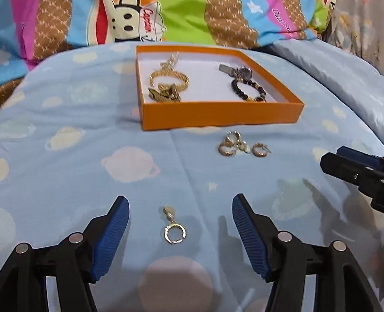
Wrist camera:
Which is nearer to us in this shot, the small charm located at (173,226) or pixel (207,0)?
the small charm located at (173,226)
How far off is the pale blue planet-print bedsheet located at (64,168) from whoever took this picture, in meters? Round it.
roughly 0.15 meters
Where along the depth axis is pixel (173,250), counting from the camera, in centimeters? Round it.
roughly 13 centimeters
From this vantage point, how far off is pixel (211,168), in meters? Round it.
roughly 0.18 meters
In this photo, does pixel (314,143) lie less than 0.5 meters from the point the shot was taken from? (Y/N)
Y
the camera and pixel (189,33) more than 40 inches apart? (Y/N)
N
